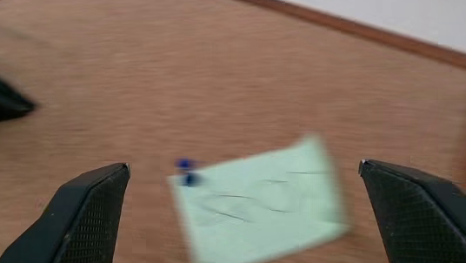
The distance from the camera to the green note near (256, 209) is 15.0 cm.
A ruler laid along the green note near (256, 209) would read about 7.3 cm.
